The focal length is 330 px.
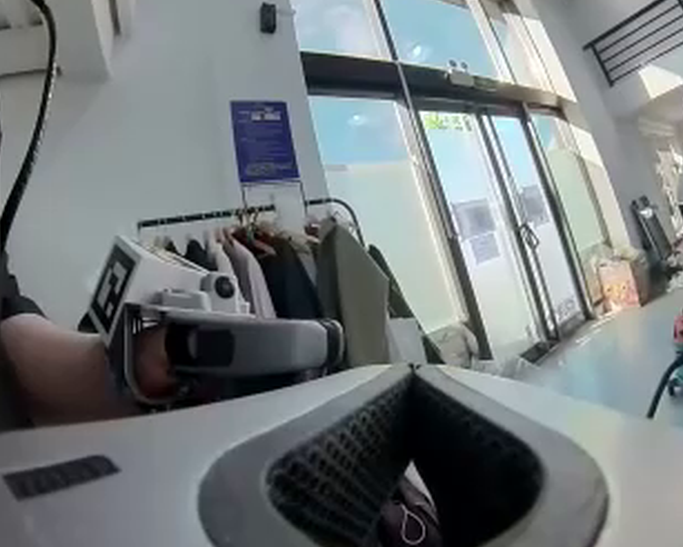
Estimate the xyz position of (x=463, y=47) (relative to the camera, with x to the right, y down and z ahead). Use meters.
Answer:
(1.267, -2.463, 2.979)

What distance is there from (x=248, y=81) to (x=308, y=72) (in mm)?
635

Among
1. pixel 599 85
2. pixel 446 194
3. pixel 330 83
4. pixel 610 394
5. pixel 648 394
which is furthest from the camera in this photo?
pixel 599 85

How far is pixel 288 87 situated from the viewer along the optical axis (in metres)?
1.746

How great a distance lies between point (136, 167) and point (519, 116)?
3.486m

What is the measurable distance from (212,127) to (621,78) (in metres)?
5.363

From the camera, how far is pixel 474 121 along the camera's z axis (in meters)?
2.739

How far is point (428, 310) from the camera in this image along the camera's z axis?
2.361 m

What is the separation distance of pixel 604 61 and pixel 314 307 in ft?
18.355

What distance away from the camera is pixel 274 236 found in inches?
50.21

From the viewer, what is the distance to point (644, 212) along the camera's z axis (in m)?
3.134

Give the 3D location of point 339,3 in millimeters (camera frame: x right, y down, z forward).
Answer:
(-127, -2367, 2432)

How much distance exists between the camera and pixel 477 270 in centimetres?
252.9

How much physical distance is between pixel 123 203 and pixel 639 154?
6074 mm

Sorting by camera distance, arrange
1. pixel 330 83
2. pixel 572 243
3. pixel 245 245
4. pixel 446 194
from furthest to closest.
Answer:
pixel 572 243 → pixel 446 194 → pixel 330 83 → pixel 245 245

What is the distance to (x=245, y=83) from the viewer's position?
1.663m

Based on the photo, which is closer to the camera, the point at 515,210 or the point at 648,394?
the point at 648,394

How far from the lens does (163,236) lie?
126.4 cm

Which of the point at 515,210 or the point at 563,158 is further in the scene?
the point at 563,158

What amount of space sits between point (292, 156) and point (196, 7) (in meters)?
1.111

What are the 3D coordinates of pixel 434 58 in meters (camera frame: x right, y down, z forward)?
(0.854, -2.098, 2.777)

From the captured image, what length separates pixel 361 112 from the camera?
2361mm

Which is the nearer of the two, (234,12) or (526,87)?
(234,12)
